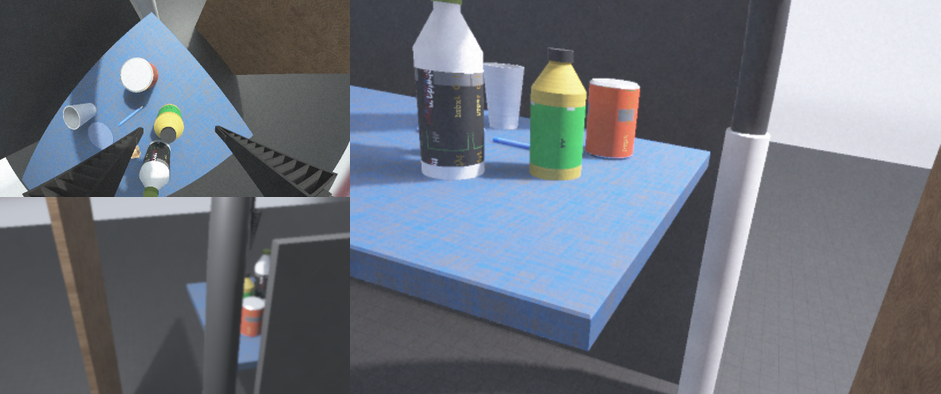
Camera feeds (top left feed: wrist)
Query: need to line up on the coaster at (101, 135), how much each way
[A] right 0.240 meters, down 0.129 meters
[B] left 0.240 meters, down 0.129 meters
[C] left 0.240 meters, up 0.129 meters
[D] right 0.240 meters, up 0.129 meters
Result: B
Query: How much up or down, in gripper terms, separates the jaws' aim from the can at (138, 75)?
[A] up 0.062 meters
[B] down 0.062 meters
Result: A
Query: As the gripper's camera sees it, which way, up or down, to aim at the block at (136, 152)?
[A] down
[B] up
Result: A
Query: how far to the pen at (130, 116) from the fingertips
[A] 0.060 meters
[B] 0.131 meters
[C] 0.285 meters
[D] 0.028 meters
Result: C
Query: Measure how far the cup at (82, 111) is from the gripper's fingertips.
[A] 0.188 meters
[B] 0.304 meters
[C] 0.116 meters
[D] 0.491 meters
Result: B
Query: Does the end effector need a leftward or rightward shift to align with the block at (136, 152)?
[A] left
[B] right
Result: A
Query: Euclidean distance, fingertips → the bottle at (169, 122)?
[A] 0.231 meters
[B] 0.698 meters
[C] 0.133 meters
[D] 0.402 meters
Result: C
